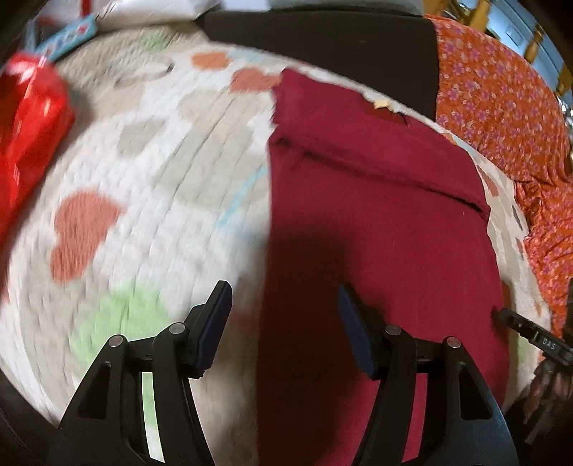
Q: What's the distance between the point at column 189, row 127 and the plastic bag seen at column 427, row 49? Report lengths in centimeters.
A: The camera can't see the plastic bag from here.
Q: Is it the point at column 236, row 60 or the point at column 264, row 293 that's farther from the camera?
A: I think the point at column 236, row 60.
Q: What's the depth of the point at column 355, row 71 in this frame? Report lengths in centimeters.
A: The camera is 38.9 cm from the point at column 355, row 71.
